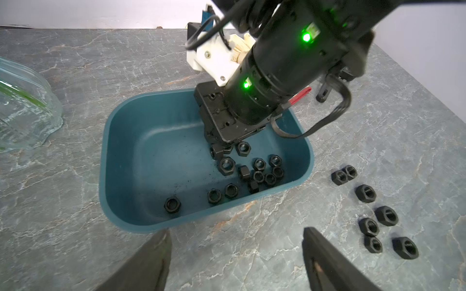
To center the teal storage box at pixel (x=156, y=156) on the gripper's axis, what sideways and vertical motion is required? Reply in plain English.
To center the teal storage box at pixel (x=156, y=156) on the tool axis, the gripper moves 117 mm to the left and 40 mm down.
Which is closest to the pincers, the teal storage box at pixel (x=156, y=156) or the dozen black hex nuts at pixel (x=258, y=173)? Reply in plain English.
The closer one is the dozen black hex nuts.
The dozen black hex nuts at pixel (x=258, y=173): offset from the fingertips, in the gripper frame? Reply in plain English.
It's 37 mm to the right, 64 mm down and 141 mm forward in the gripper's frame.
